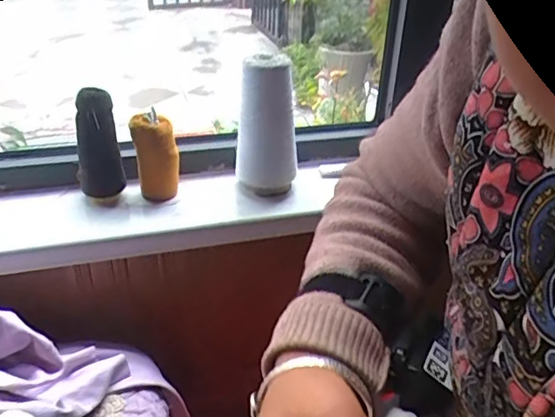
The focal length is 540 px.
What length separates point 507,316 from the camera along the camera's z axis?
0.239 meters

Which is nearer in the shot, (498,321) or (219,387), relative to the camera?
(498,321)

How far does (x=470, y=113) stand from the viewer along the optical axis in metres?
0.250

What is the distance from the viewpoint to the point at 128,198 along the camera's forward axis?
30.21 inches

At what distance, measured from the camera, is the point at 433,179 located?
34.9 cm

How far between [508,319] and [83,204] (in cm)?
65.4

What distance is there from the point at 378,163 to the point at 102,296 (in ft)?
1.607

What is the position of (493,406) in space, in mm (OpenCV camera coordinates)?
(99, 91, 249)

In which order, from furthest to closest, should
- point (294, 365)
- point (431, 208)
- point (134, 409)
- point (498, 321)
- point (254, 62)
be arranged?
point (254, 62), point (134, 409), point (431, 208), point (294, 365), point (498, 321)

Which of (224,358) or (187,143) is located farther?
(224,358)

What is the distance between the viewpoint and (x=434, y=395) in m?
0.324

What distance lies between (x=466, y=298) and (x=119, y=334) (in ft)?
2.086

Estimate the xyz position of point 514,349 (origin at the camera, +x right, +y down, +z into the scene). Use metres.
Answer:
(0.102, 0.060, 0.232)

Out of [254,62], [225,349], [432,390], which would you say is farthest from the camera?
[225,349]

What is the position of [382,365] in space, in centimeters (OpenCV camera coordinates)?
(6.2, 9.2, 31.7)

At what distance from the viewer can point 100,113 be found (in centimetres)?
74.5

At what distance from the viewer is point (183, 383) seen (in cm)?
89.5

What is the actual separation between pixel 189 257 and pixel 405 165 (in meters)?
0.481

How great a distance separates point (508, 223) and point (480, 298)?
40mm

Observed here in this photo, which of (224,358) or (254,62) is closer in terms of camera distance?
(254,62)

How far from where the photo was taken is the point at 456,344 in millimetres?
302

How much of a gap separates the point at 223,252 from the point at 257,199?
0.117 metres

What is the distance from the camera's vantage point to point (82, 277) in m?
0.710
